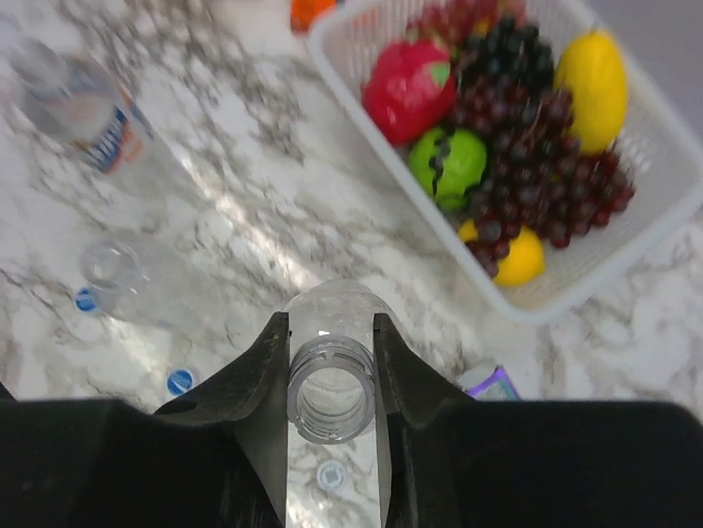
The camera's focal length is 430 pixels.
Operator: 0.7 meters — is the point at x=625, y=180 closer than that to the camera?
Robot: yes
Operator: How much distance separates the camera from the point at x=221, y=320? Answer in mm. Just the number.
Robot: 449
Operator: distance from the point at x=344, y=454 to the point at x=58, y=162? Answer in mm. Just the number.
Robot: 439
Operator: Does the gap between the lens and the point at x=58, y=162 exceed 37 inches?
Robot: no
